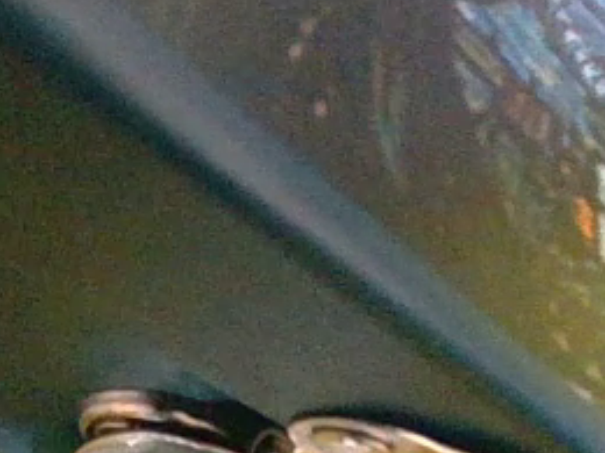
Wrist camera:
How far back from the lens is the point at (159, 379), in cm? 6.1
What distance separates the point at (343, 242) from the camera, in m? 0.047
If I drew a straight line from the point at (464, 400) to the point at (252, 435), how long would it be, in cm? 2.0
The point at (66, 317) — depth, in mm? 55
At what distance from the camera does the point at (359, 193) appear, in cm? 4.9
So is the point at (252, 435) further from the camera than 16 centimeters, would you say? No
